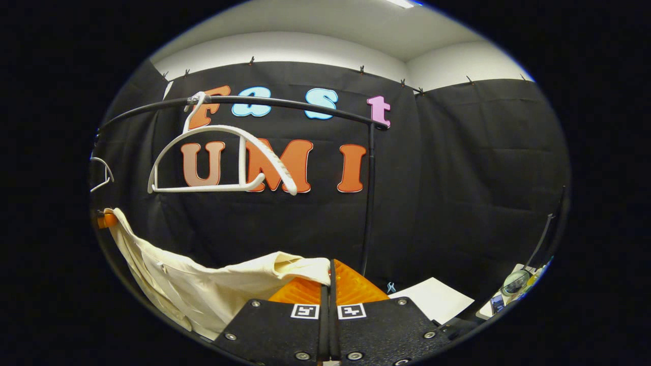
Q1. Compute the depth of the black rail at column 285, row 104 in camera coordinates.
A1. 28.5 cm.

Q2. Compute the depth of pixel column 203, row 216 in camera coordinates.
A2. 78.5 cm.

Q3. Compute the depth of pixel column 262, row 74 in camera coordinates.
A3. 76.2 cm.

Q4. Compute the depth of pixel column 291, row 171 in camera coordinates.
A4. 88.6 cm.

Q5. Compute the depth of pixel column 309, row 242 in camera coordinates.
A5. 94.0 cm.

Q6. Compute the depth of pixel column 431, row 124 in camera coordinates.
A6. 98.3 cm.

